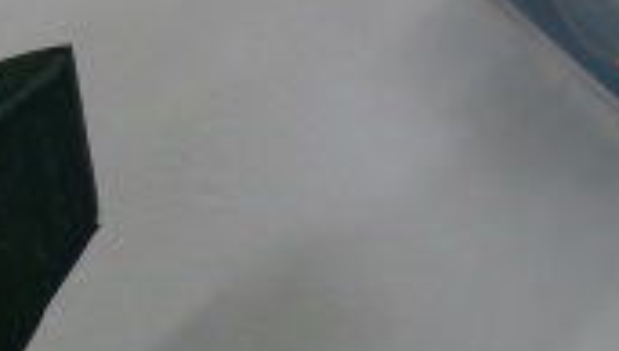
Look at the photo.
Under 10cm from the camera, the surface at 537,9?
No.
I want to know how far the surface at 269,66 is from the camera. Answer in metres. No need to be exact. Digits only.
0.17
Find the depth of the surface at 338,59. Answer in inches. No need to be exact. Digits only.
7
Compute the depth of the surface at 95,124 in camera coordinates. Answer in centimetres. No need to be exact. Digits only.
16
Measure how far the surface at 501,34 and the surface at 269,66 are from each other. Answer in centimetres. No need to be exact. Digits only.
5
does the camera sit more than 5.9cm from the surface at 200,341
Yes.
